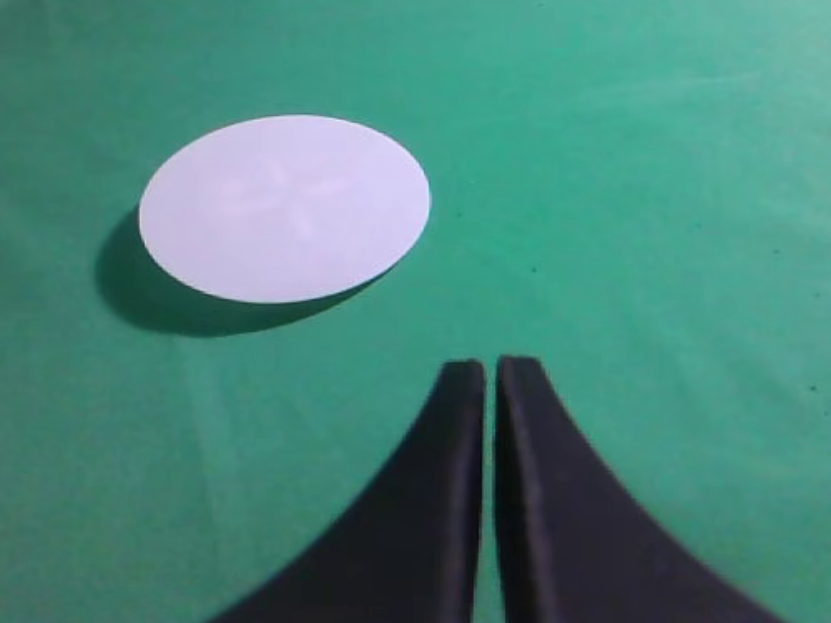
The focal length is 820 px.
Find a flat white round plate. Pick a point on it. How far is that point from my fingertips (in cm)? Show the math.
Where the fingertips would meet: pixel (494, 421), depth ≈ 12.0 cm
Flat white round plate: pixel (283, 205), depth ≈ 34.2 cm
Ahead = object depth − fingertip depth = 34.2 − 12.0 = 22.2 cm
Right of the fingertips ≈ -8.4 cm
Down from the fingertips ≈ -3.2 cm
Total distance = √(ahead² + right² + down²) = √(22.2² + (-8.4)² + (-3.2)²) = 24.0 cm
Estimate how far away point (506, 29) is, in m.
0.460
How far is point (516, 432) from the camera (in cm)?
9.4
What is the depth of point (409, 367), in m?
0.282
